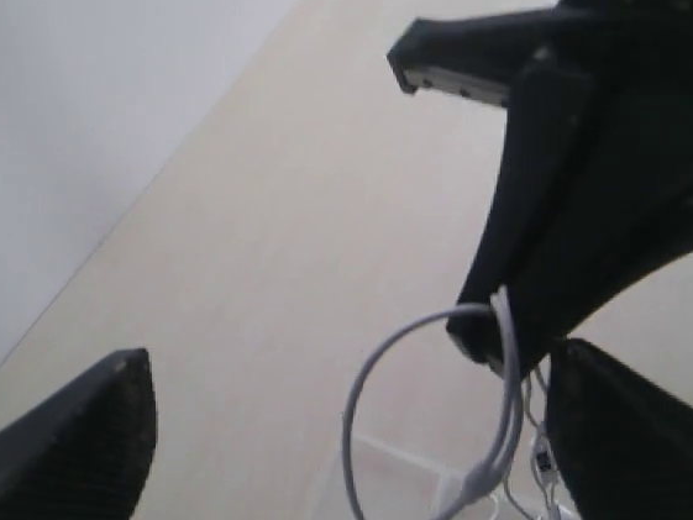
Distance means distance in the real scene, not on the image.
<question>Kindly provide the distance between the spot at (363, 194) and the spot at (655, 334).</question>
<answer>approximately 332 millimetres</answer>
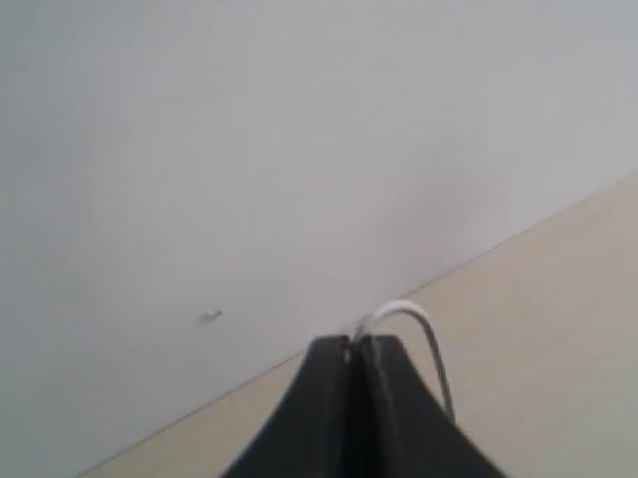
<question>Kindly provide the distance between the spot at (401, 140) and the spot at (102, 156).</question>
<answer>approximately 296 millimetres</answer>
